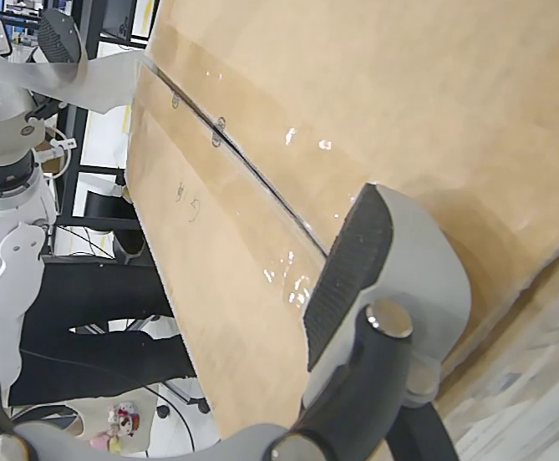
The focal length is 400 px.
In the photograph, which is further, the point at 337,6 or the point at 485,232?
the point at 337,6

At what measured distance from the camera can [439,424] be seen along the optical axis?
0.289 ft

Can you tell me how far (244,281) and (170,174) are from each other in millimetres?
99

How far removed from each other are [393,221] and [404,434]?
0.128ft

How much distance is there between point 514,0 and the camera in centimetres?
9.2

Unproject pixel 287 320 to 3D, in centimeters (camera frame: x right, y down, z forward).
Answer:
(0.2, 3.4, 16.1)

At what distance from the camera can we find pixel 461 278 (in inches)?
3.52

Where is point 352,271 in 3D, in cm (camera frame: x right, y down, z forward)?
(1.4, 0.9, 9.0)

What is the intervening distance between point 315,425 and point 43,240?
405 millimetres

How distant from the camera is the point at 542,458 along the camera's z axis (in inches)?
9.99

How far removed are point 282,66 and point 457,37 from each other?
6.8 centimetres

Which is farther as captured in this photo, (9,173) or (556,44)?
(9,173)

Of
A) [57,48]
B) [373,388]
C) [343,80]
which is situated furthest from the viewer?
[57,48]

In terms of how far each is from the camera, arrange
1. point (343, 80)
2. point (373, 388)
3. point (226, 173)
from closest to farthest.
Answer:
1. point (373, 388)
2. point (343, 80)
3. point (226, 173)

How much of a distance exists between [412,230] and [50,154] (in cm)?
36.5

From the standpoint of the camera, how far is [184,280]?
231 mm

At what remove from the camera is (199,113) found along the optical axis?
213mm

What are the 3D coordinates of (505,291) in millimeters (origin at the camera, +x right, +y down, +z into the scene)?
(44, 12, 96)

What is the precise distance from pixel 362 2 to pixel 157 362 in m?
1.078

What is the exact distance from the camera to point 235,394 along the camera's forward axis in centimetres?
18.9

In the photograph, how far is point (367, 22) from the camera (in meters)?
0.123

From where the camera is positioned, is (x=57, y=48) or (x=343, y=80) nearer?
(x=343, y=80)

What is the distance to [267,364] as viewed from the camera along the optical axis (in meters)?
0.171
